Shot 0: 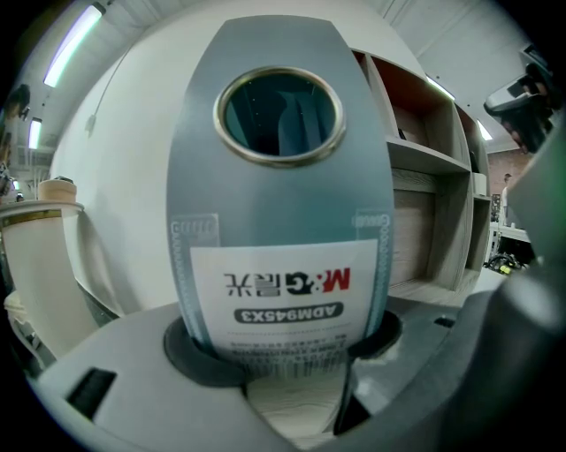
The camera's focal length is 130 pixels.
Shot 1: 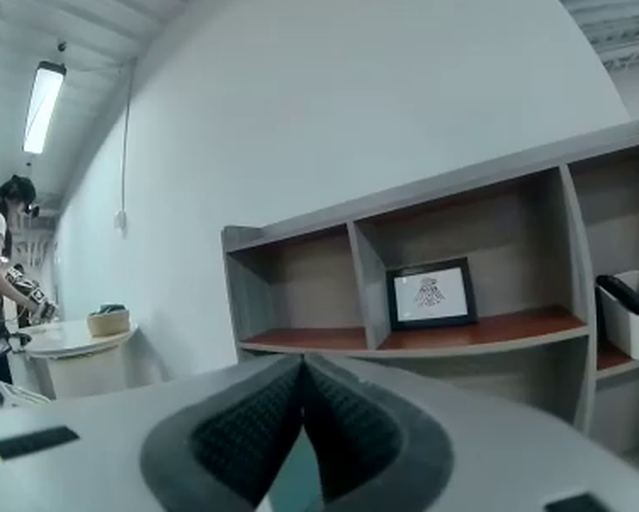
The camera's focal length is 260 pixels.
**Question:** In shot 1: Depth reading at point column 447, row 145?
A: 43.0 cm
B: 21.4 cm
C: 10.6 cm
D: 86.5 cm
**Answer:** A

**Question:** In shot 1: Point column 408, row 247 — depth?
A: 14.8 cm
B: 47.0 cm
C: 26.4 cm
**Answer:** B

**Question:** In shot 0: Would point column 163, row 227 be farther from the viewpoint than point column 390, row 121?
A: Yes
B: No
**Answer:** A

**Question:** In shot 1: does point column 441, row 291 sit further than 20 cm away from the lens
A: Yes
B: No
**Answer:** A

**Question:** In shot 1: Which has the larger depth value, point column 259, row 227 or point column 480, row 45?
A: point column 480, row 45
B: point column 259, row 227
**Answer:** B

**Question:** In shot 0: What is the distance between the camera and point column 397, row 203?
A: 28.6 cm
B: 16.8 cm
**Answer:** A

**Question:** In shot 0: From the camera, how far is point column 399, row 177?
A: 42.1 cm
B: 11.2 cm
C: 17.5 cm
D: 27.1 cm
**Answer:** D

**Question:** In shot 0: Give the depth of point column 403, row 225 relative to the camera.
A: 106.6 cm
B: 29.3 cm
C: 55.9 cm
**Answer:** B

